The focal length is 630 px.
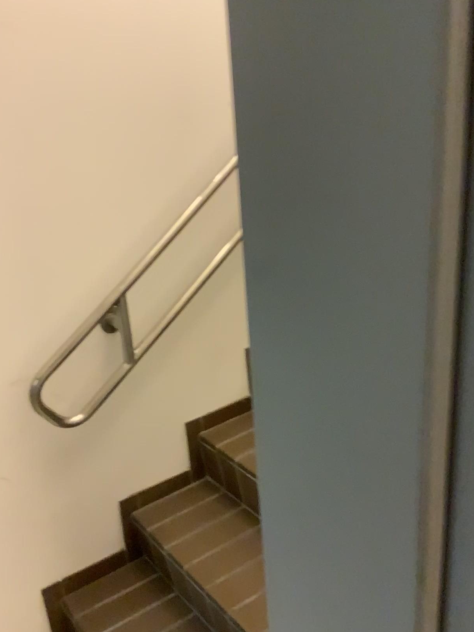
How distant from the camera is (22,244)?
1.60 meters

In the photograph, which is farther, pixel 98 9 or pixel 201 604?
pixel 201 604

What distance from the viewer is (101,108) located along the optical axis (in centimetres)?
165

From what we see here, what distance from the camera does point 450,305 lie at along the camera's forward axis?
397mm

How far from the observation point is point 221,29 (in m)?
1.77

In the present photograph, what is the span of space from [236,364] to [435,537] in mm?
1696

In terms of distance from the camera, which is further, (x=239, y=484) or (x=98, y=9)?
(x=239, y=484)

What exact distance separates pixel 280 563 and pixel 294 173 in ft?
1.24

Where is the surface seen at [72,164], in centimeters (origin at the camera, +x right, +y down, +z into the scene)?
(-43, -39, 164)

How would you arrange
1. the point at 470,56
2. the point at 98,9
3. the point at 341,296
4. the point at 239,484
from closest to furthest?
the point at 470,56, the point at 341,296, the point at 98,9, the point at 239,484

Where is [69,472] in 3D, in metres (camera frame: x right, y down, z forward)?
(-0.50, 0.46, 1.84)

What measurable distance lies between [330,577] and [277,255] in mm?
291

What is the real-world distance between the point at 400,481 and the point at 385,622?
142 millimetres

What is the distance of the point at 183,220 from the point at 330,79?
1498 mm

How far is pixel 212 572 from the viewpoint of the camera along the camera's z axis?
1.72 m

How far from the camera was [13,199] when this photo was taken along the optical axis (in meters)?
1.56

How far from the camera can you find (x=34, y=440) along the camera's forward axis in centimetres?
175

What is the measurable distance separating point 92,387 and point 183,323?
1.14 feet

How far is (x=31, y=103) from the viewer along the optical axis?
1.53 meters

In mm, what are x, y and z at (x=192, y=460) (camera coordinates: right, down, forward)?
(-152, 493, 2123)

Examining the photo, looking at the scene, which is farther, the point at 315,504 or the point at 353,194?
the point at 315,504

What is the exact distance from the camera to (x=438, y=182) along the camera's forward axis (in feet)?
1.22

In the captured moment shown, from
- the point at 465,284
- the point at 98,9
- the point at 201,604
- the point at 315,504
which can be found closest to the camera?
the point at 465,284
